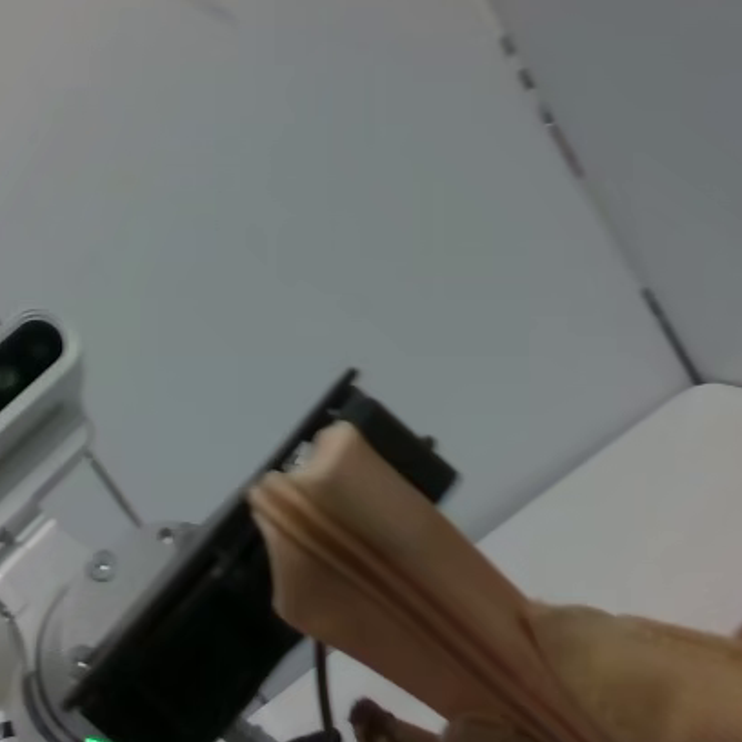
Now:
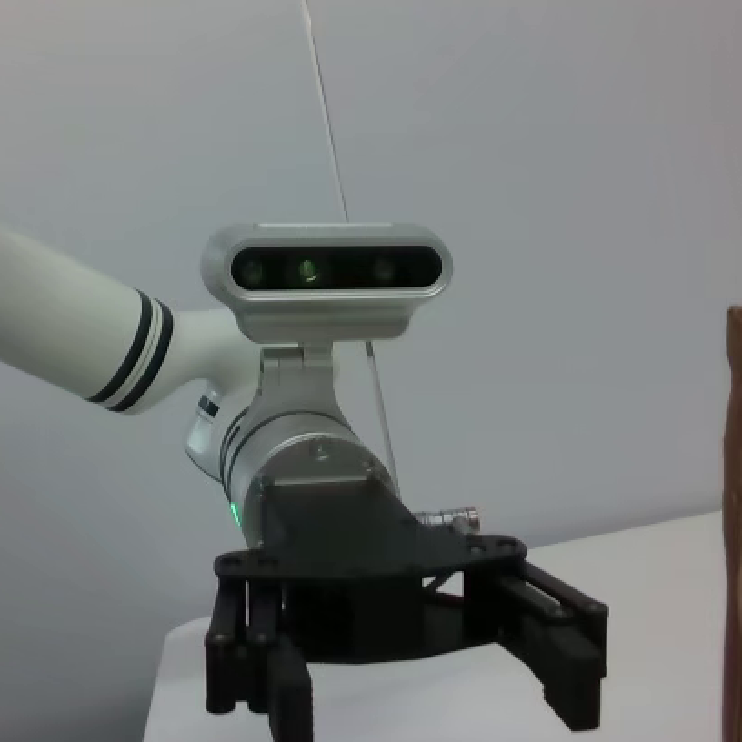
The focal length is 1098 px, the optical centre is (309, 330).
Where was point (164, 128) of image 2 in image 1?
out of view
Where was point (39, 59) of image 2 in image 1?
out of view
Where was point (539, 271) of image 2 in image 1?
[266, 350]
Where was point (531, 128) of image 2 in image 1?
[195, 213]
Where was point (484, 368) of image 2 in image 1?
[253, 467]
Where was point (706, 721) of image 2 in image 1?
out of view
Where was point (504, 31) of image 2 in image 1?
[124, 127]
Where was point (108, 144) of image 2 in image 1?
out of view
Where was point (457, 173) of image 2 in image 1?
[140, 289]
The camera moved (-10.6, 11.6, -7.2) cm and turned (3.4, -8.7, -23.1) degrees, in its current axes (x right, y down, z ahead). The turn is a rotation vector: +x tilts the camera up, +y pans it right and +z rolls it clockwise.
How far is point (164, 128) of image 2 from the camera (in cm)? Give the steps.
Match in image 1: out of view, so can't triangulate
Depth by eye ≈ 83.1 cm
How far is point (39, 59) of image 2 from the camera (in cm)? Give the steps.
Match in image 1: out of view, so can't triangulate
Depth by eye ≈ 82.4 cm
